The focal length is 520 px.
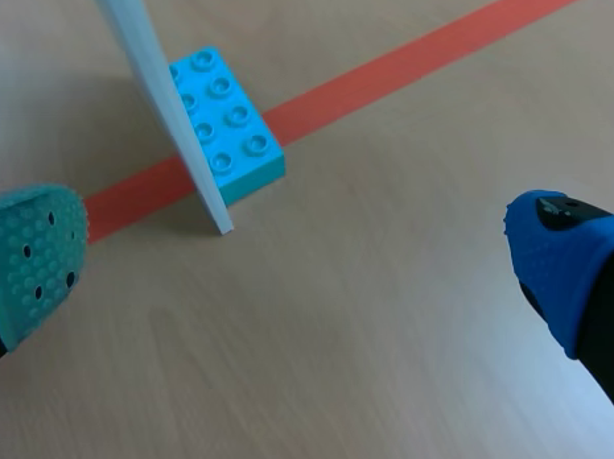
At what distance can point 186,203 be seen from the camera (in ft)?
0.756

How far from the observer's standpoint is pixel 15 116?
9.77 inches

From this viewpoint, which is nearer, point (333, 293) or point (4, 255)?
point (4, 255)

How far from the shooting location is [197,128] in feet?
0.700

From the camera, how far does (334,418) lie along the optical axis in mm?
201

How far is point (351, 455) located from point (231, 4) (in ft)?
0.713

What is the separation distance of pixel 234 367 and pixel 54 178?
0.118 m

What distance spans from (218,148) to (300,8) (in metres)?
0.097

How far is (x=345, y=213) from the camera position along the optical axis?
22.5cm

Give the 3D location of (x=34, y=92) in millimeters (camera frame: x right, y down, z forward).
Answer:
(-130, -66, 252)

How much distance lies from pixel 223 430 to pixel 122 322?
6.0cm

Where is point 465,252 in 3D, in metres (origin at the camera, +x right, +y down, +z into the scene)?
(0.068, 0.010, 0.217)

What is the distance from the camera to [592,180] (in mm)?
224

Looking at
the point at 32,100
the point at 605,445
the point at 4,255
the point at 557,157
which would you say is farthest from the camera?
the point at 32,100

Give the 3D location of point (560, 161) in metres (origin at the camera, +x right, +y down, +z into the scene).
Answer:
(0.116, -0.031, 0.227)

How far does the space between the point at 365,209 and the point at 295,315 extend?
5.5 centimetres

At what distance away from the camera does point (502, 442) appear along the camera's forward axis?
19.5cm

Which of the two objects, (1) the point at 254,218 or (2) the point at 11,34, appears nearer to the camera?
(1) the point at 254,218

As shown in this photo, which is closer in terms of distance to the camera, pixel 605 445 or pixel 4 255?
pixel 4 255

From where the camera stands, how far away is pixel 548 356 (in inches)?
8.00

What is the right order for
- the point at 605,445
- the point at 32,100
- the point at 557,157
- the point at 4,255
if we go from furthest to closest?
the point at 32,100, the point at 557,157, the point at 605,445, the point at 4,255

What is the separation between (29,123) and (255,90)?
0.106 meters

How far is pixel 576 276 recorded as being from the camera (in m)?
0.086
